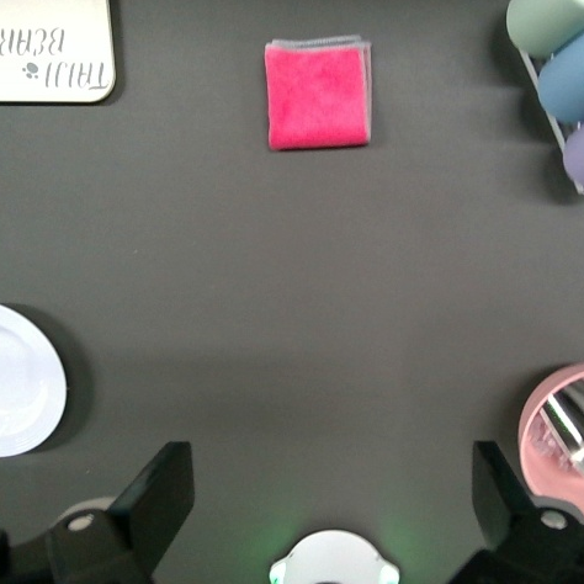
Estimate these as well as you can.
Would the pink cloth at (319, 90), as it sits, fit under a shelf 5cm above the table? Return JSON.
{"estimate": true}

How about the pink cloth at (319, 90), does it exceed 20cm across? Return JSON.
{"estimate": false}

